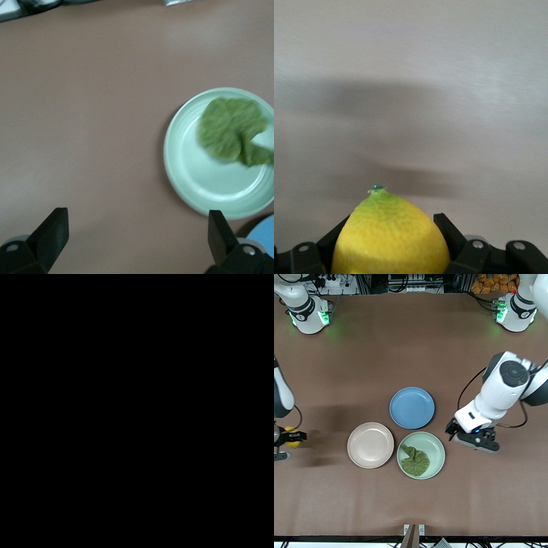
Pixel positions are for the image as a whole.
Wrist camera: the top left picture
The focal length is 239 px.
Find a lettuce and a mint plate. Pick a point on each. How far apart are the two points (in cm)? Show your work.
Lettuce: pixel (230, 130), depth ~ 38.3 cm
Mint plate: pixel (177, 166), depth ~ 36.5 cm
Offset across the image ~ 10.2 cm
Depth offset = 38.3 - 36.5 = 1.8 cm
Straight-line distance = sqrt(offset across the image**2 + depth offset**2) = sqrt(10.2**2 + 1.8**2) = 10.4 cm
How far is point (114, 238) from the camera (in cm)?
34.8
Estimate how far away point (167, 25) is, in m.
0.415
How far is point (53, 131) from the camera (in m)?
0.366
